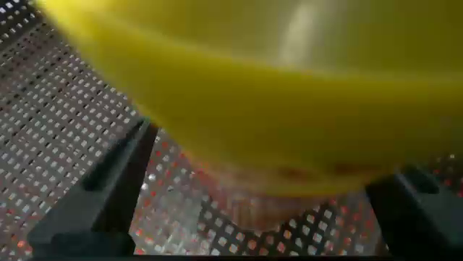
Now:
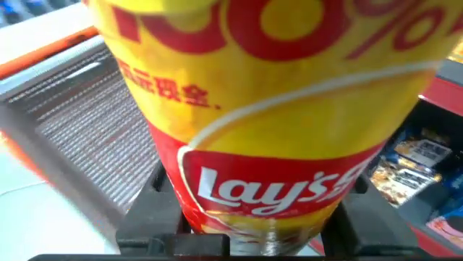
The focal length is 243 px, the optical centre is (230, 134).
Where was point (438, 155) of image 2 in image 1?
out of view
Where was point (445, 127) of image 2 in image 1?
out of view
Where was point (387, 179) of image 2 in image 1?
out of view
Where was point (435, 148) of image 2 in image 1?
out of view
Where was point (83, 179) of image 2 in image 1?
out of view
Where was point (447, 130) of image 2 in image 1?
out of view
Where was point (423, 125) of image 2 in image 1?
out of view
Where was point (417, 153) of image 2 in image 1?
out of view
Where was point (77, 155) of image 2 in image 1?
out of view
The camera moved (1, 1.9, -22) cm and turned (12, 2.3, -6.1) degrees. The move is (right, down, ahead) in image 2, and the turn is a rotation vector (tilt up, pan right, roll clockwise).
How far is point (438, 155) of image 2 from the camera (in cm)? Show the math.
In image 1: out of view, so can't triangulate
Depth ~ 68.9 cm
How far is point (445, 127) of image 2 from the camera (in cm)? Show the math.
In image 1: out of view, so can't triangulate
Depth ~ 68.7 cm
